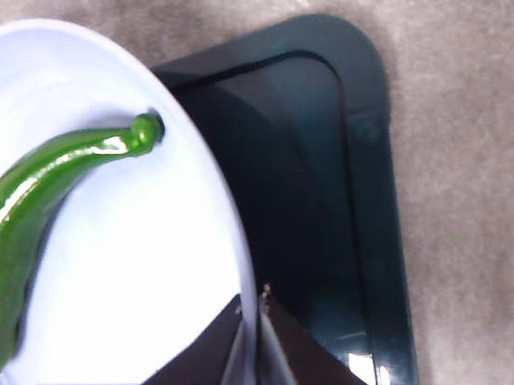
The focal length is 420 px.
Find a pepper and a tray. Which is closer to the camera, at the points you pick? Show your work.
Pepper: pixel (11, 254), depth ≈ 17.1 cm
Tray: pixel (339, 187), depth ≈ 13.7 cm
Depths: 13.7 < 17.1
Closer to the camera: tray
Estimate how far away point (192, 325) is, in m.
0.153
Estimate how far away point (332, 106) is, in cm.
13.6
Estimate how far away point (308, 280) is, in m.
0.144
